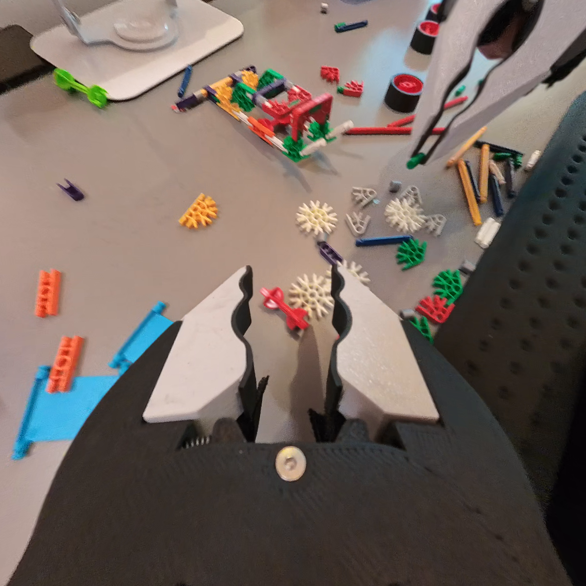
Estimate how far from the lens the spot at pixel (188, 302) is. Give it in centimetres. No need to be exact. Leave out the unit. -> 20
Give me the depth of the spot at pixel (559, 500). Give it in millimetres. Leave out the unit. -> 157
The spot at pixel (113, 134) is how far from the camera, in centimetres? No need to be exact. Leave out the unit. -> 26
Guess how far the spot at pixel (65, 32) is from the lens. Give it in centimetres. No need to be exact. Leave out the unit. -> 31
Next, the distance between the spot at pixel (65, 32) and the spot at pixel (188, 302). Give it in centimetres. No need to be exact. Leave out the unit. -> 40
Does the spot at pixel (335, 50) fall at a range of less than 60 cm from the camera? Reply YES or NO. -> YES
